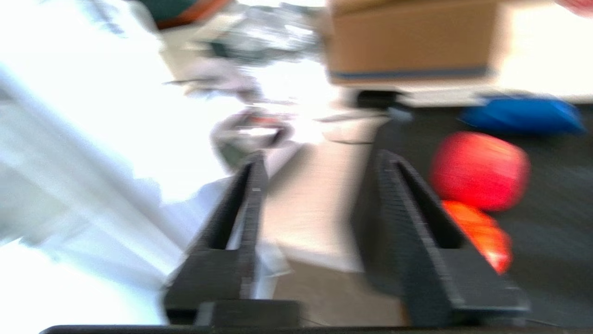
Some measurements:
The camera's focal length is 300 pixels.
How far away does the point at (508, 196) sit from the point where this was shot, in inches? 12.0 inches.
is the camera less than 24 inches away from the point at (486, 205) Yes.
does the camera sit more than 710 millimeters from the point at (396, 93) No.
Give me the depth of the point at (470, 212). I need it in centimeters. 30.9 centimeters.
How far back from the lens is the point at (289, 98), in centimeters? 58.7 centimeters.
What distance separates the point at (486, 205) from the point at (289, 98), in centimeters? 39.0 centimeters.
